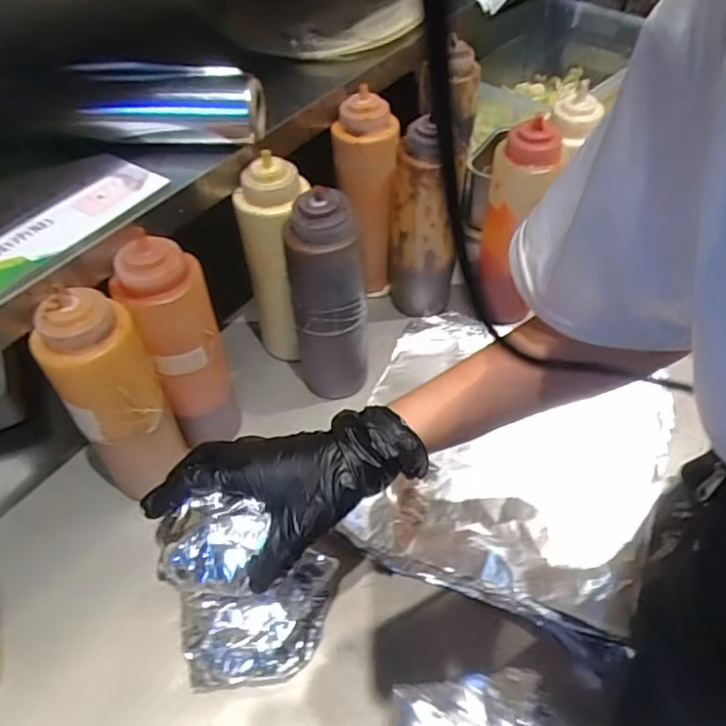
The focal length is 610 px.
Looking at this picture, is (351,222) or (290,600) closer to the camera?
(290,600)

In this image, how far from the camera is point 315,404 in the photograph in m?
0.704

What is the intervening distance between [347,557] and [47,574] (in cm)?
28.8

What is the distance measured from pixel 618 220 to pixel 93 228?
0.398 metres

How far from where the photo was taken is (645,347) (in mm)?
387

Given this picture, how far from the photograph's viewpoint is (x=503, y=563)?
0.577m

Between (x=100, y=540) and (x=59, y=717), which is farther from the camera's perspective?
(x=100, y=540)

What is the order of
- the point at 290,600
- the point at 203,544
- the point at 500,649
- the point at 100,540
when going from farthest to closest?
the point at 100,540
the point at 500,649
the point at 290,600
the point at 203,544

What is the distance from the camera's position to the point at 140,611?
0.563 meters

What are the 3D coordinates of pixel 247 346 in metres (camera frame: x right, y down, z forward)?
(-0.142, -0.021, 0.752)

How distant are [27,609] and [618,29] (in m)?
1.252

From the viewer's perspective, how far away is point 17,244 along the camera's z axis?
18.85 inches

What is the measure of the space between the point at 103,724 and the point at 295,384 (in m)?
0.371

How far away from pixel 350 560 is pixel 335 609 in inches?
1.81

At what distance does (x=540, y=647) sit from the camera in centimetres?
54.0

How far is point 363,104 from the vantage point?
0.642 metres

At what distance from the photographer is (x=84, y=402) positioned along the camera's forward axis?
0.501m

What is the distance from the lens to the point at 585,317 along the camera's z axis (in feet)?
1.214

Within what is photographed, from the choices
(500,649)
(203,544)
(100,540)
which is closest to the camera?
(203,544)

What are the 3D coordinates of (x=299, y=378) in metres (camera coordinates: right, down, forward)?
(-0.075, 0.018, 0.722)

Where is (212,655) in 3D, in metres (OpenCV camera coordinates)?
(-0.121, 0.235, 0.492)

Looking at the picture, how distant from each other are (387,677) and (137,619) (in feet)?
0.765
